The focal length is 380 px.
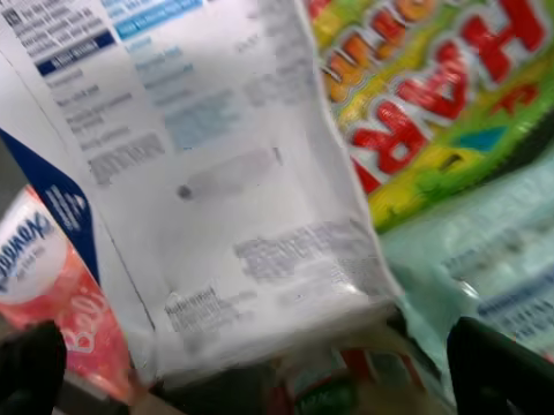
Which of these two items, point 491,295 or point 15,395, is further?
point 491,295

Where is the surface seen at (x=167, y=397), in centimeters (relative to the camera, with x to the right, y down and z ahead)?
(-4.6, 7.9, 15.3)

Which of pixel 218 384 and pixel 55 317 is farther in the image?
pixel 218 384

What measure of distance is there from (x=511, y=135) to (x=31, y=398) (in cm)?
15.2

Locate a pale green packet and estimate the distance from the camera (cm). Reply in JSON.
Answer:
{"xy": [546, 254], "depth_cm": 11.3}

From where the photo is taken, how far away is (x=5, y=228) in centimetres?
11.1

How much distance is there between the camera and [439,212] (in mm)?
121

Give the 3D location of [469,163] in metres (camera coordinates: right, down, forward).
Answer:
(0.063, -0.015, 0.125)

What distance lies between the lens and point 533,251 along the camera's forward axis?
11.3 centimetres

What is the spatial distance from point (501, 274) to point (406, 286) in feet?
0.089

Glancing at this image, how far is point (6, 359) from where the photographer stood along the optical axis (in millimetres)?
71

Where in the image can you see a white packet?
(223, 197)

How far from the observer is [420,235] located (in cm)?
11.9

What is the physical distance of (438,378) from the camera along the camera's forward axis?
0.431 feet

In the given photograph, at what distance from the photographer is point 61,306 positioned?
0.387ft

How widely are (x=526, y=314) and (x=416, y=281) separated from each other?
0.033m

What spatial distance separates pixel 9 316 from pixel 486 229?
0.152 meters

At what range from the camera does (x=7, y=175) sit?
13.6 centimetres

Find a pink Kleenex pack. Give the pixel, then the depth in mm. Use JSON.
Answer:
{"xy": [38, 277], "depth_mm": 114}

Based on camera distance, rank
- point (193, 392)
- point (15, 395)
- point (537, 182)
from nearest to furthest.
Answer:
point (15, 395), point (537, 182), point (193, 392)
